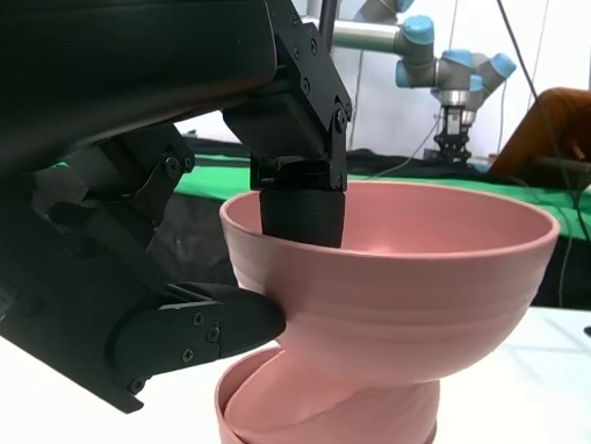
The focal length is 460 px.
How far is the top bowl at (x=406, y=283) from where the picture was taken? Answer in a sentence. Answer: The top bowl at (x=406, y=283) lies at roughly 0.122 meters from the camera.
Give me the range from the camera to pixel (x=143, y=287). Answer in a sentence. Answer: Looking through the camera, pixel (x=143, y=287) is about 0.103 meters away.
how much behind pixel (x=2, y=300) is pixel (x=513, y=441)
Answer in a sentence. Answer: Behind pixel (x=2, y=300), at a greater camera distance, sits pixel (x=513, y=441), by 0.250 meters.
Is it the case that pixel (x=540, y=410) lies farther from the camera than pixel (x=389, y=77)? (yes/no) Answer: no
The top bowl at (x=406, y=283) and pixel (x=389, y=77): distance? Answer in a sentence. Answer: The distance of the top bowl at (x=406, y=283) from pixel (x=389, y=77) is about 1.967 meters.
